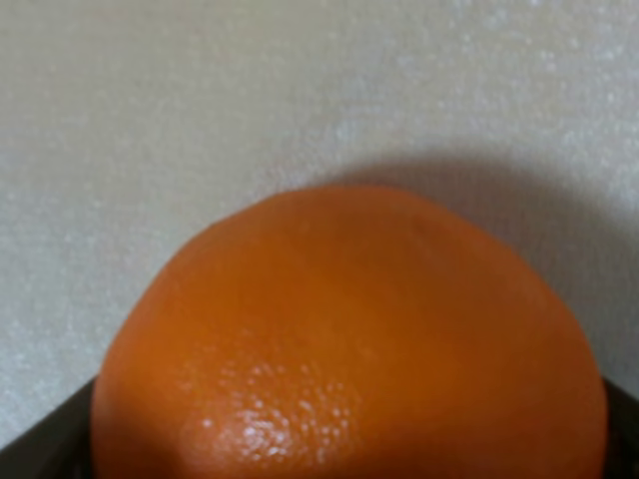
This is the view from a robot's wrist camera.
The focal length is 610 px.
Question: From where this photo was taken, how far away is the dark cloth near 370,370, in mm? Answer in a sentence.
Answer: I don't see any dark cloth in this image.

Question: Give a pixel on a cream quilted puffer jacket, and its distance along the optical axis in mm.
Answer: I can't tell, because I don't see any cream quilted puffer jacket.

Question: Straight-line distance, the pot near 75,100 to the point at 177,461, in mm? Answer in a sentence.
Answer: There isn't a pot in this view.

